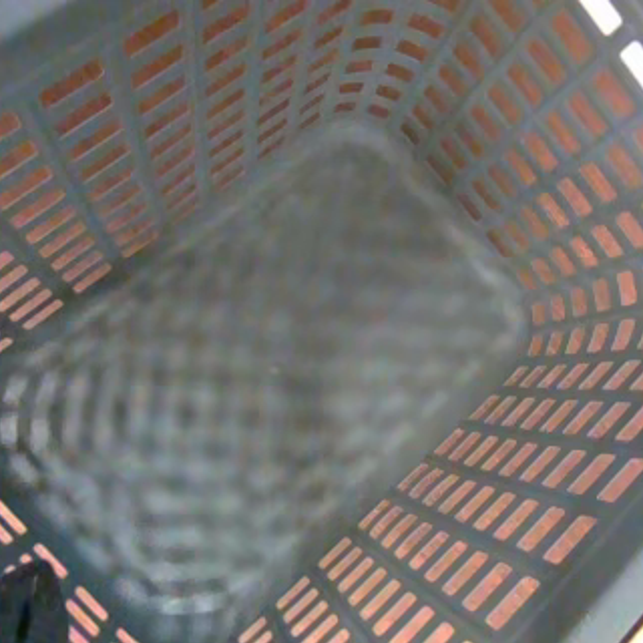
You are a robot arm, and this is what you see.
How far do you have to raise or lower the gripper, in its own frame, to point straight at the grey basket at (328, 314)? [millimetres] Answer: 103 mm down
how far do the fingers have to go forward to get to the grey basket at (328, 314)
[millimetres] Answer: 366 mm
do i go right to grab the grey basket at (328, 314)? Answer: no
